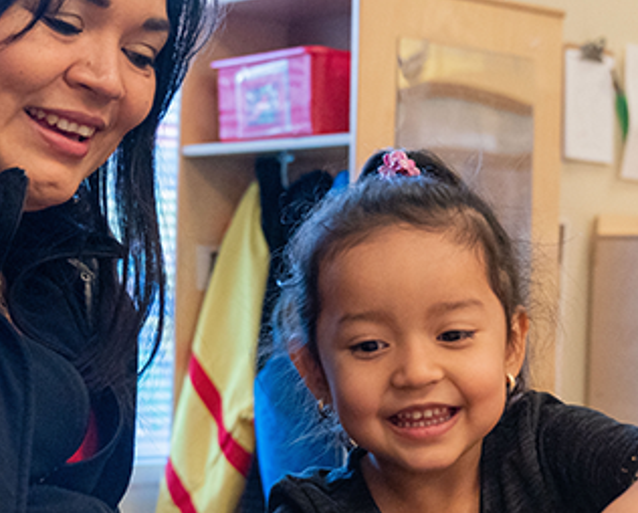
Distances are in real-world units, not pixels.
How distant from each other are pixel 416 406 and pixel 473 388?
0.18 ft

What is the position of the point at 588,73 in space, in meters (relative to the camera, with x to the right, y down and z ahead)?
(0.69, -0.47, 3.52)

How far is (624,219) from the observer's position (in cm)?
359

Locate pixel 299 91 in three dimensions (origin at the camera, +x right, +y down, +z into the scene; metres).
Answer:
(-0.04, -0.32, 2.58)

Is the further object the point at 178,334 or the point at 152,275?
the point at 178,334

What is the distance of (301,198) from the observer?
2433mm

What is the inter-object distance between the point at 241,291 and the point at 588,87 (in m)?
1.27

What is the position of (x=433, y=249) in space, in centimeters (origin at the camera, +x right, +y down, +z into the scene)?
(11, -1, 126)

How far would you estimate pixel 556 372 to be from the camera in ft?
10.9

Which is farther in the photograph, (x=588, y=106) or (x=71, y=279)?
(x=588, y=106)

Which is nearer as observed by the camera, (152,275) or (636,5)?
(152,275)

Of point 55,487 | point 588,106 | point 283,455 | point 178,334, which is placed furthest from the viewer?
point 588,106

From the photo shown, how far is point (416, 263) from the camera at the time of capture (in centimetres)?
124

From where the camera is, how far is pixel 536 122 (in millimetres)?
2813

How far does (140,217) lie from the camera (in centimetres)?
129

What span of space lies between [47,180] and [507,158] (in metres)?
1.82

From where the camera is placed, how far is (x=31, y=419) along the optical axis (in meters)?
0.94

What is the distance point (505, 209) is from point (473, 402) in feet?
5.12

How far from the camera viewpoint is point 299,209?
2.32 metres

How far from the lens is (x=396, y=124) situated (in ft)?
8.32

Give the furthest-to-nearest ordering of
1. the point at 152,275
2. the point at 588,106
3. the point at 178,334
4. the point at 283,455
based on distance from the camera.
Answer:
the point at 588,106 → the point at 178,334 → the point at 283,455 → the point at 152,275

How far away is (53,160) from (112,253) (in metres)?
0.16

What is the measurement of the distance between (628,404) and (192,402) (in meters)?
1.16
